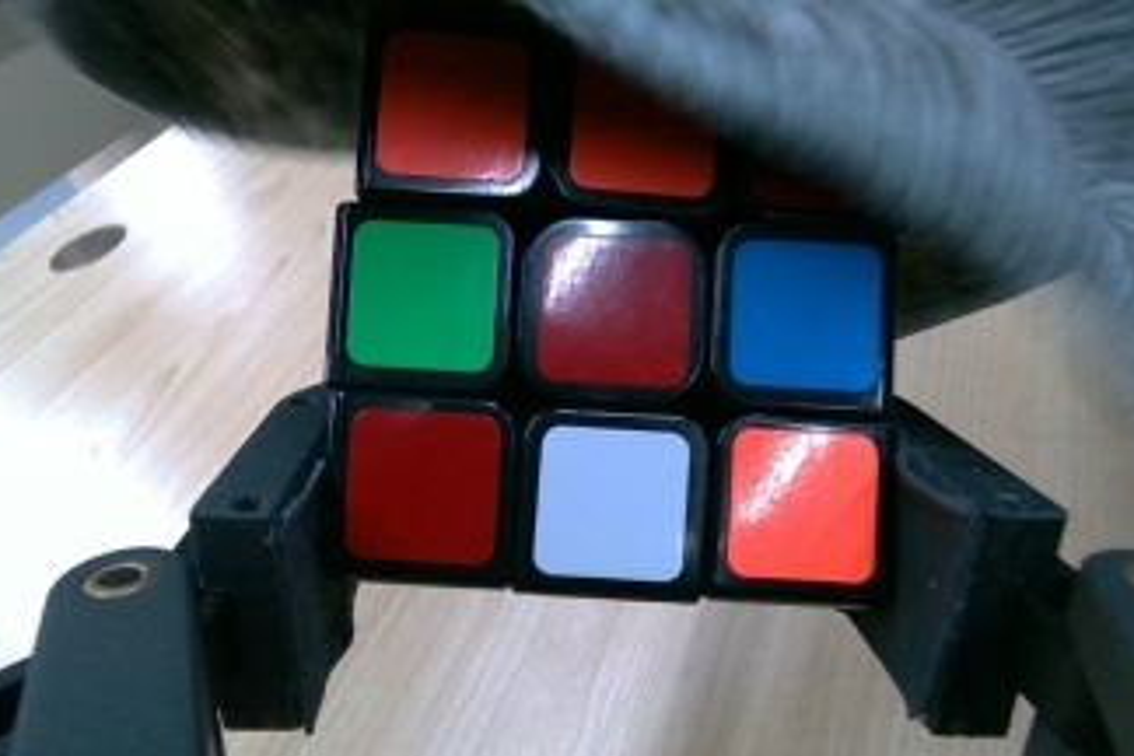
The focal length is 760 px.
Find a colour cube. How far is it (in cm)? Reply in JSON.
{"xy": [614, 330], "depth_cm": 8.4}
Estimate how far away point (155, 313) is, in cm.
37.7
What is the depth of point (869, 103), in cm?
8.8
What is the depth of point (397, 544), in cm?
8.5
